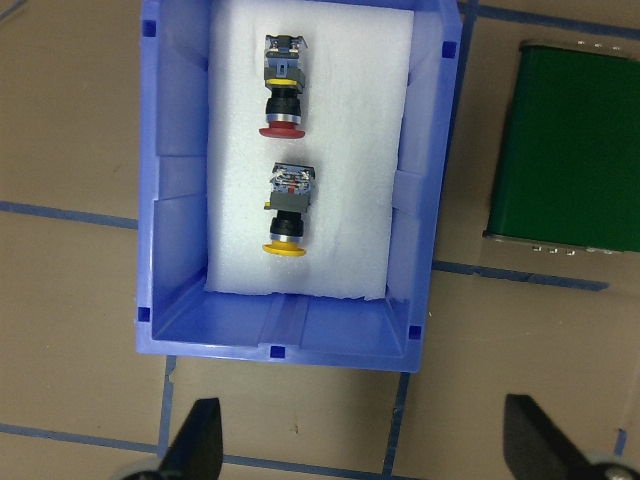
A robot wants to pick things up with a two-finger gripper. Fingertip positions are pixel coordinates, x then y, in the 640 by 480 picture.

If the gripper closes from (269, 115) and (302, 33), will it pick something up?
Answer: No

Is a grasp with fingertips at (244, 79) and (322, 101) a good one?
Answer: Yes

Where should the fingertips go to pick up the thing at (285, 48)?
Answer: [[254, 88], [315, 94]]

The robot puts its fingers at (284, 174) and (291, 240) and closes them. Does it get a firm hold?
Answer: No

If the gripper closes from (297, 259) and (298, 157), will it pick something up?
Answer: No

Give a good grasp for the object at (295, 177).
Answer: [[255, 204], [320, 211]]

